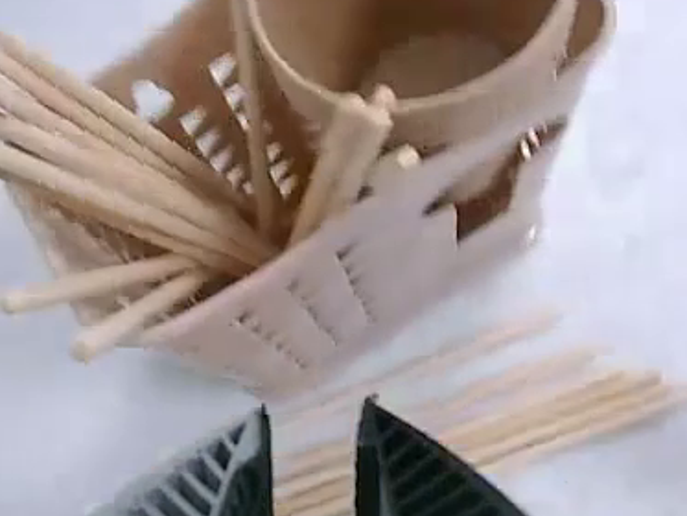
deeper of the spot at pixel (345, 133) and the loose chopsticks located at (518, 426) - the loose chopsticks located at (518, 426)
the spot at pixel (41, 498) depth from viewpoint - 35.1 cm
farther one between the spot at pixel (124, 24) and the spot at pixel (417, 290) - the spot at pixel (124, 24)
the spot at pixel (577, 515) distance from viewpoint - 31.9 cm
the spot at pixel (520, 347) z distance from camera - 34.1 cm
